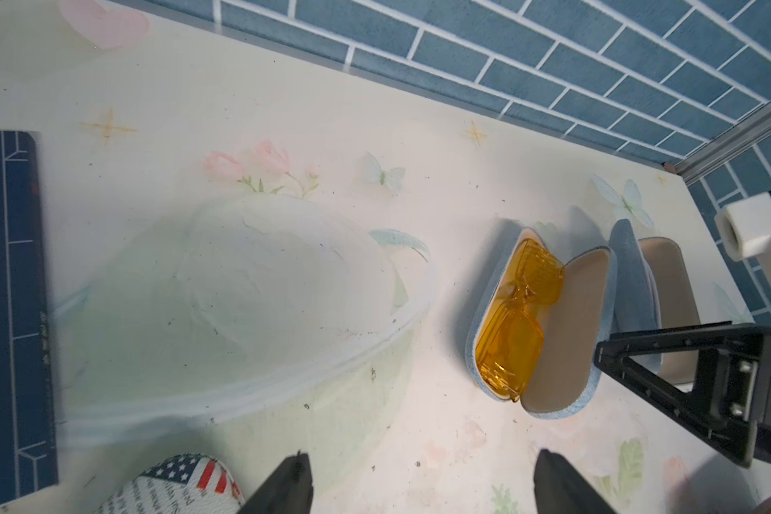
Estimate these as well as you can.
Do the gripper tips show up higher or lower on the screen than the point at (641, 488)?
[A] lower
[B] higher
B
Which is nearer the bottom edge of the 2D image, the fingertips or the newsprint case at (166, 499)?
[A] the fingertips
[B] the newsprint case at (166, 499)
B
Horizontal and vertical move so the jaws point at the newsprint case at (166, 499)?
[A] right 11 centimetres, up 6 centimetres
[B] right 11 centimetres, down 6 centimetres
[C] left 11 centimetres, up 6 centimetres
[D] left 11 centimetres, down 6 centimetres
D
